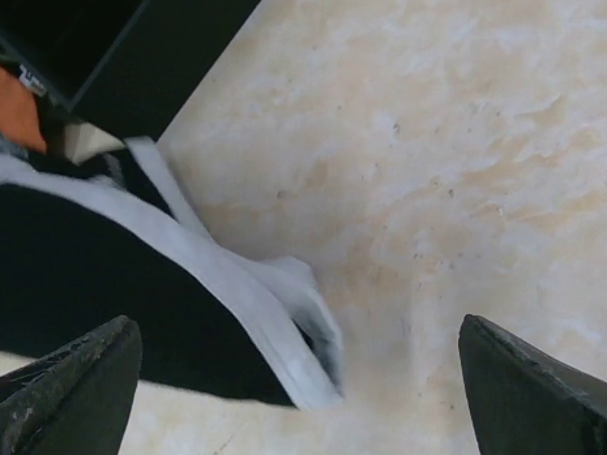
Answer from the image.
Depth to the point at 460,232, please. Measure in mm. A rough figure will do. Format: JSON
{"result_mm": 314}
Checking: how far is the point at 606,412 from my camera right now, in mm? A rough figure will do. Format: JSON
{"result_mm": 82}
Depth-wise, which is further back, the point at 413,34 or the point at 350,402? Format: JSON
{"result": "point at 413,34"}
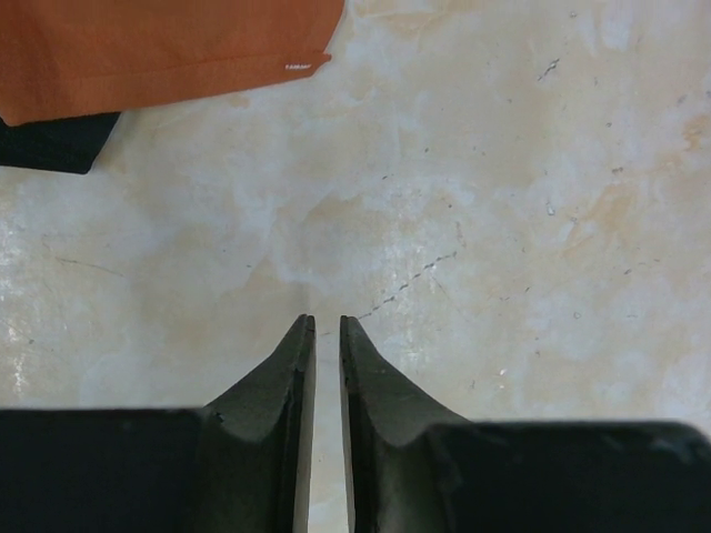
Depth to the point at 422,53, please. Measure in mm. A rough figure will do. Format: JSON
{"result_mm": 168}
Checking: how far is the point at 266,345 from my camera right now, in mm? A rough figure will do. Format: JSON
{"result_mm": 169}
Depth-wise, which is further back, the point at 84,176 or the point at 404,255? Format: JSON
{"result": "point at 404,255"}
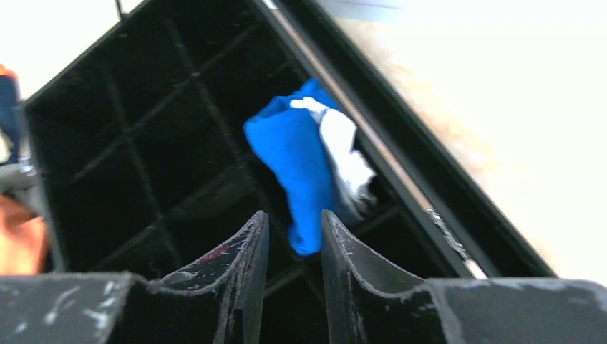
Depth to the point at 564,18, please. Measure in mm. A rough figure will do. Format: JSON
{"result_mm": 235}
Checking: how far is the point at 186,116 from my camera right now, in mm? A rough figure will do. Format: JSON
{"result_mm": 277}
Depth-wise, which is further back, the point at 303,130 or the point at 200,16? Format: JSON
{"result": "point at 200,16"}
